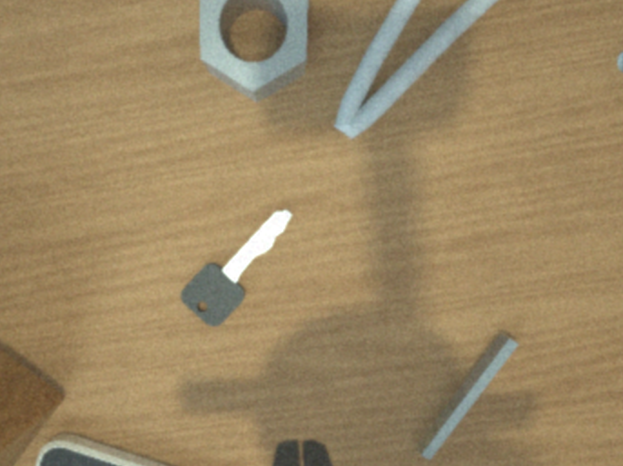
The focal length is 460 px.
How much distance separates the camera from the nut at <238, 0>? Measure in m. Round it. 0.15
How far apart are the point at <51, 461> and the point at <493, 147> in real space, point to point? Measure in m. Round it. 0.20
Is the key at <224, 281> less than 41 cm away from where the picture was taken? Yes
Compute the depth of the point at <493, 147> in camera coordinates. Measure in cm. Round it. 17
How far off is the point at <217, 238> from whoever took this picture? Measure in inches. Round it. 7
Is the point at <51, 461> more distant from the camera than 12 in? No
